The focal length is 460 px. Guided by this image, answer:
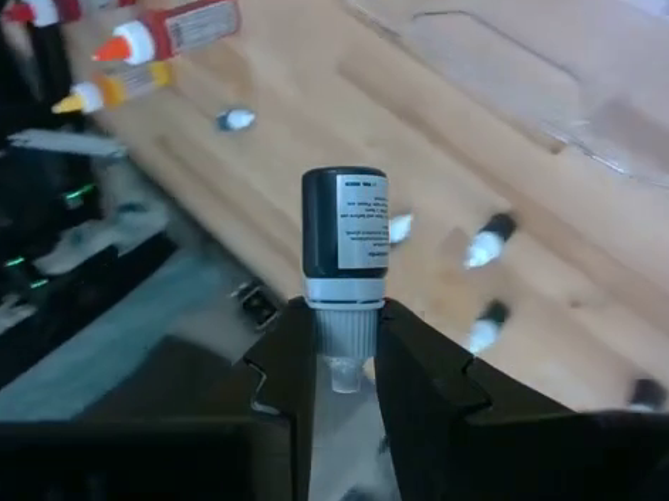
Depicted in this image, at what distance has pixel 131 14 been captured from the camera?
0.457 m

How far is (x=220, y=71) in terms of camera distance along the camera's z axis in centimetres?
41.9

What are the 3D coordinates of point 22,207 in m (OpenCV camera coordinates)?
(-0.557, -0.076, 0.787)

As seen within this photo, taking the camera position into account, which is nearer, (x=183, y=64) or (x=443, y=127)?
(x=443, y=127)

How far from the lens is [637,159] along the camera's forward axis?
0.806 ft

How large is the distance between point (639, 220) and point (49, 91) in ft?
2.446

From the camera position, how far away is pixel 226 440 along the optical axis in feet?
0.114

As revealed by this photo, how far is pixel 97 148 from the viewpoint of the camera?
2.139ft

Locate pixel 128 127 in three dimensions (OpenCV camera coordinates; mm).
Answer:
(-276, -165, 601)

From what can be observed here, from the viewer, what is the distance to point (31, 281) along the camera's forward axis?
0.734 m

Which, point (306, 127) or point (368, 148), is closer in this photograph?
point (368, 148)

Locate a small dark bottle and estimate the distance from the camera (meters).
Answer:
(345,230), 0.094 meters

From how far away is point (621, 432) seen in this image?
37 millimetres

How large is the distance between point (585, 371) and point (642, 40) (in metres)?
0.227

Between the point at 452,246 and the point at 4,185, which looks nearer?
the point at 452,246

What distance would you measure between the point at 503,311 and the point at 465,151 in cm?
13.0

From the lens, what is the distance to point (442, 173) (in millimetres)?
328

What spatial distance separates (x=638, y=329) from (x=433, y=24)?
0.227 meters
